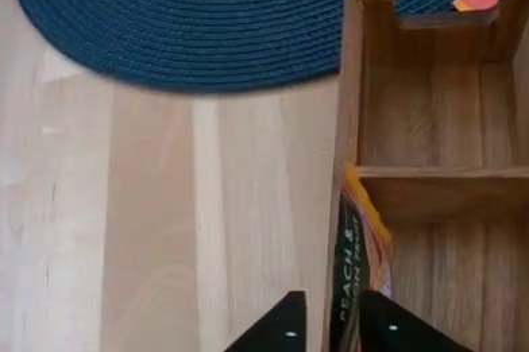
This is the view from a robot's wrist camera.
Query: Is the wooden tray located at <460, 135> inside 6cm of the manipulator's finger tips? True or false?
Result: False.
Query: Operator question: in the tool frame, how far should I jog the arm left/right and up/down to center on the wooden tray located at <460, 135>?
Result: 6.1cm right, 3.0cm up.
